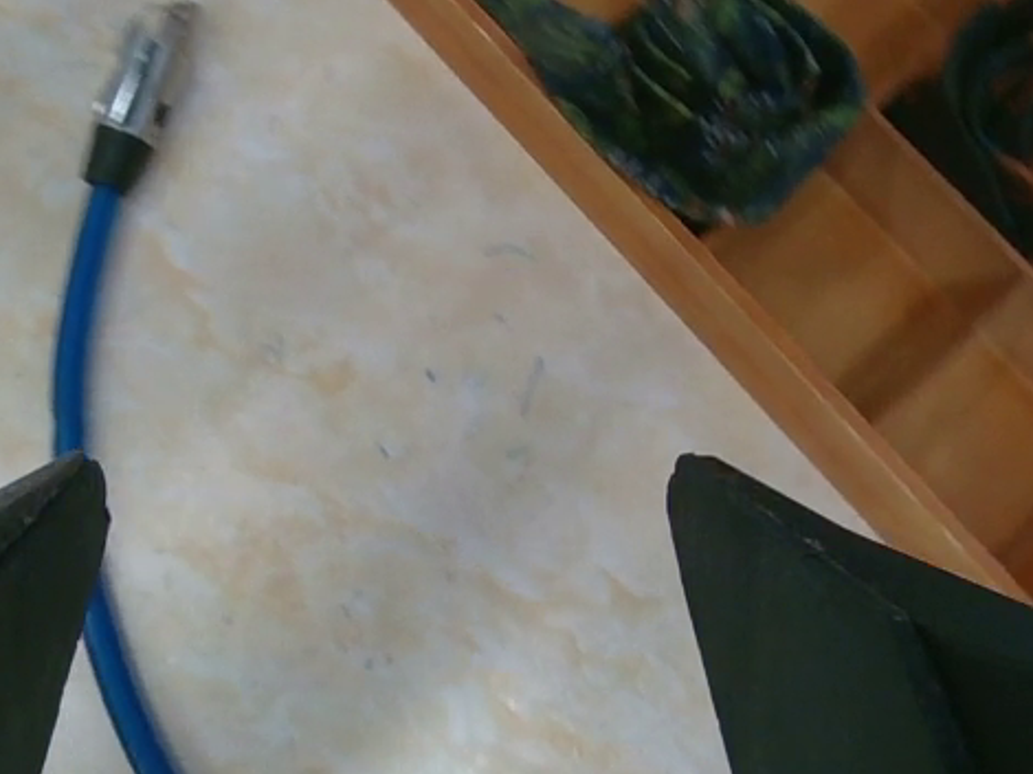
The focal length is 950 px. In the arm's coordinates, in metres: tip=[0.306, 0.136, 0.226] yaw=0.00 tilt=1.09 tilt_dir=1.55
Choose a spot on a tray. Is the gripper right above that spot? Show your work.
Tray: at (1016, 399)
Going straight down, the gripper lands at: (380, 526)
Offset right in the image: about 0.247 m
Offset up in the image: about 0.049 m
Image right, in the arm's axes = (cos(yaw), sin(yaw)) = (cos(0.00), sin(0.00)) = (1.000, 0.000)
Image up, in the arm's axes = (-sin(yaw), cos(yaw)) = (0.000, 1.000)
Move = offset right * image right + offset up * image up = 0.247 * (1.000, 0.000) + 0.049 * (0.000, 1.000) = (0.247, 0.049) m
New position = tip + move = (0.306, 0.136) + (0.247, 0.049) = (0.553, 0.185) m
Distance to move = sqrt(0.247^2 + 0.049^2) = 0.252 m
Lined up (within 0.02 m)? 0.252 >= 0.02, so no
